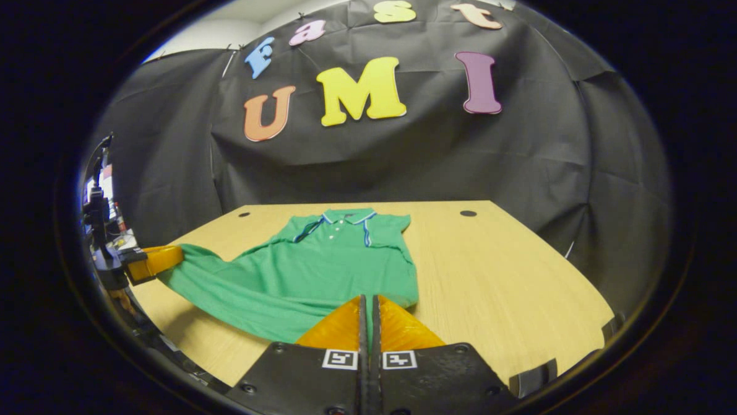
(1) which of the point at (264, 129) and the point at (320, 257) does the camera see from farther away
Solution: point at (264, 129)
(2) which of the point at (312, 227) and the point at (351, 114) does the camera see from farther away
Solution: point at (351, 114)
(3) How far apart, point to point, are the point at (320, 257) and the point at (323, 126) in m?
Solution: 0.598
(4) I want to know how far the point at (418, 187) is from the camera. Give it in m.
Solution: 0.726
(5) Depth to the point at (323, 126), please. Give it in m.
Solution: 0.725
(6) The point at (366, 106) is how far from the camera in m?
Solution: 0.654
